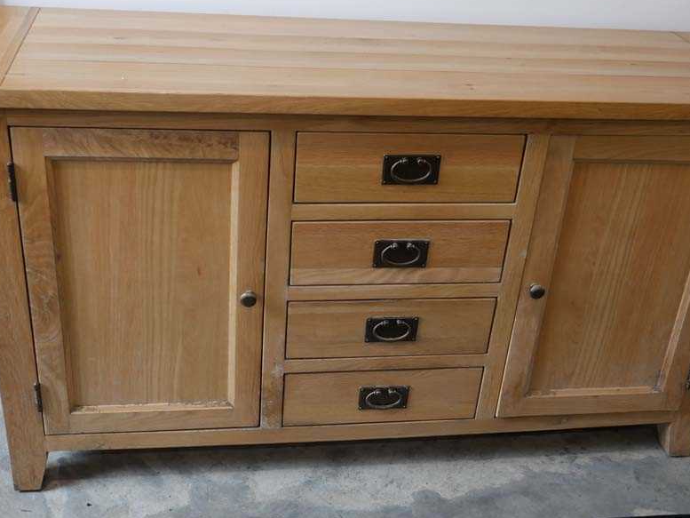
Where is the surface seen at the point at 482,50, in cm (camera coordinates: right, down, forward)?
(28, -42, 181)

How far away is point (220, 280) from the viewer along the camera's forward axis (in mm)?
1700

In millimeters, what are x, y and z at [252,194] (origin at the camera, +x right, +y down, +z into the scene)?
(-163, -114, 1590)

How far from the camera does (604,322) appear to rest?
187 cm

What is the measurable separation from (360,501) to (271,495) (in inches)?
7.4

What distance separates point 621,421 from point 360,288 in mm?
731

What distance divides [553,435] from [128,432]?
38.6 inches

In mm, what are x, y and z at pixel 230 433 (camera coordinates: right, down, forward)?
(-239, 364, 1883)

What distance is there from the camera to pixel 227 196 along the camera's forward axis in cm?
161

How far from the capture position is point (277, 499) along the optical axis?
6.20ft

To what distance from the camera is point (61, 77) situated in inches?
58.1

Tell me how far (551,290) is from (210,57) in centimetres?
81

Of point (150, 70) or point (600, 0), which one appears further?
point (600, 0)

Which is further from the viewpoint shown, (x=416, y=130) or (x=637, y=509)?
(x=637, y=509)

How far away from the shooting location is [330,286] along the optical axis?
5.65ft

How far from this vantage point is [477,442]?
82.1 inches

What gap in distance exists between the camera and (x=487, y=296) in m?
1.78

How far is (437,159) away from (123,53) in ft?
1.94

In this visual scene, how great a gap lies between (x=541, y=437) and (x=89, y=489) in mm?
1025

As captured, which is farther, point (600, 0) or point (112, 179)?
point (600, 0)

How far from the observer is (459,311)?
5.89 ft
